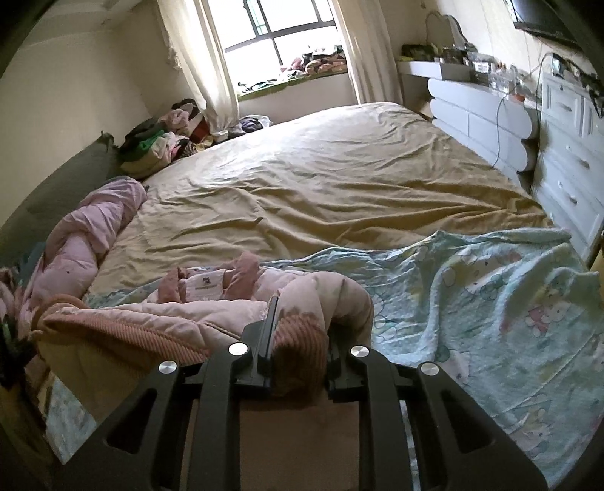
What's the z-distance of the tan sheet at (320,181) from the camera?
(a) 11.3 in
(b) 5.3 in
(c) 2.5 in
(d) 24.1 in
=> d
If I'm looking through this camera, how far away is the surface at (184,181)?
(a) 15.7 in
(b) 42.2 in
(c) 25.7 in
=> b
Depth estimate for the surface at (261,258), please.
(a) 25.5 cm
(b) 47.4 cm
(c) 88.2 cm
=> b
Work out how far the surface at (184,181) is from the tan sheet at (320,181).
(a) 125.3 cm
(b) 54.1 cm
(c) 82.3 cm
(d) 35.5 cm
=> c
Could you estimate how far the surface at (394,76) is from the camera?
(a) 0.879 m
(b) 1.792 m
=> b
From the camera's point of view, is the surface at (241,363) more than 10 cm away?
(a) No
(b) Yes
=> a
